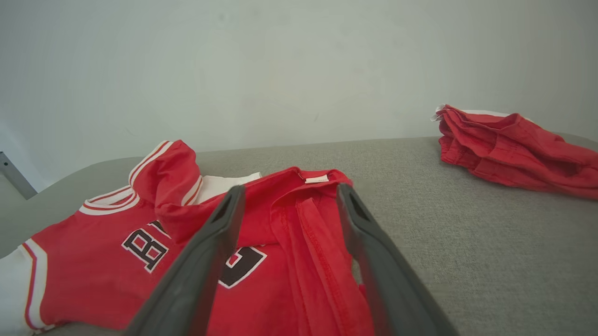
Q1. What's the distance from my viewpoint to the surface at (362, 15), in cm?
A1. 41.9cm

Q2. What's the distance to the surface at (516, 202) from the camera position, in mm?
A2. 211mm

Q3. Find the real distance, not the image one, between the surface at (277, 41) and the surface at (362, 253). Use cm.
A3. 49.0cm

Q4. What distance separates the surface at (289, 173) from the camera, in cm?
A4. 24.7cm

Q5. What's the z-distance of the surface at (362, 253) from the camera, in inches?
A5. 3.1in

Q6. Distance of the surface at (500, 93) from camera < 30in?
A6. yep

